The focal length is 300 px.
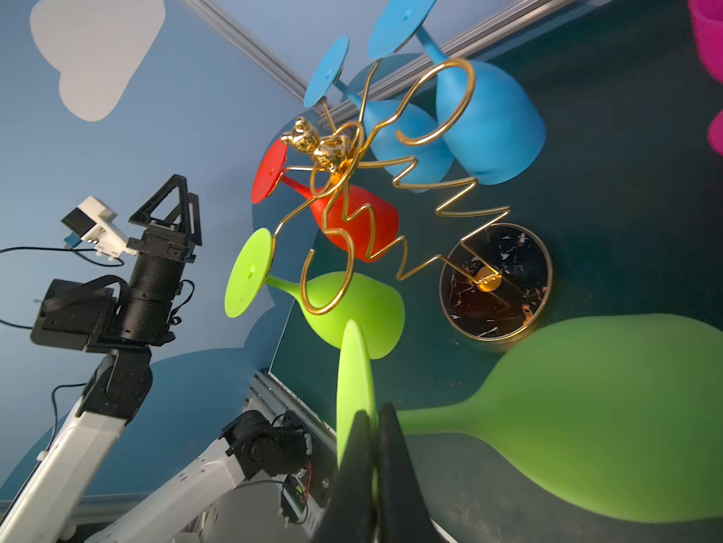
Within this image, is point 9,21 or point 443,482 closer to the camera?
point 443,482

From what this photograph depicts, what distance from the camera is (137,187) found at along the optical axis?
666 mm

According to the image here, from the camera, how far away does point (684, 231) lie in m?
0.29

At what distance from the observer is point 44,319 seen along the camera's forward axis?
358mm

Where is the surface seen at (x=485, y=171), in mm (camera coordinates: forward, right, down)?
(282, 118, -90)

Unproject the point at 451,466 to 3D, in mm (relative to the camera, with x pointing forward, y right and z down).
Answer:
(398, 114, 226)

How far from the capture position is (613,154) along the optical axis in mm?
361

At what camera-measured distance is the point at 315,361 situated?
68.2cm

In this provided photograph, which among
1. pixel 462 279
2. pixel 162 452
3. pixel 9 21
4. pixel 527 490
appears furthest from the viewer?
pixel 162 452

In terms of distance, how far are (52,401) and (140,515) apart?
34.2 centimetres

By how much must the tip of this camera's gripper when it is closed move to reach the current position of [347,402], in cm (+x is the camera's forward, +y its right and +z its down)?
(1.5, -0.6, 0.0)

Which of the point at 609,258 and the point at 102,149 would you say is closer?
the point at 609,258

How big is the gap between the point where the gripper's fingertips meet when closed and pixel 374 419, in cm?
1.1

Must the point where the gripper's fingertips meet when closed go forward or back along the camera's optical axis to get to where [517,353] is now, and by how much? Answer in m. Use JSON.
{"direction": "forward", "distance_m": 0.033}

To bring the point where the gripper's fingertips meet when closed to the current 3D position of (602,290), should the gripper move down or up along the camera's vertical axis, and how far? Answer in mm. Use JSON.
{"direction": "up", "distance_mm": 25}

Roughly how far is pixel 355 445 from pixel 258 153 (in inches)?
33.56

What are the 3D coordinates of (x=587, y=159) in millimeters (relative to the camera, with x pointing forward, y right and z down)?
(382, 295, -137)

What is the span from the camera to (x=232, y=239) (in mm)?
796

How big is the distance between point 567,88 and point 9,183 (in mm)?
957

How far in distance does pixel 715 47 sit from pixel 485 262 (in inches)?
10.69

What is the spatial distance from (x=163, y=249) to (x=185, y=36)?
581mm

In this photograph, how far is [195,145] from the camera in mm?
721

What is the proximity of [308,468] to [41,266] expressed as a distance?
0.61 m

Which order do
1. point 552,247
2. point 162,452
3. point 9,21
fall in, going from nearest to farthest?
point 552,247, point 9,21, point 162,452

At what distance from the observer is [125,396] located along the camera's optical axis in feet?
1.32

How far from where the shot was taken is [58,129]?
583mm
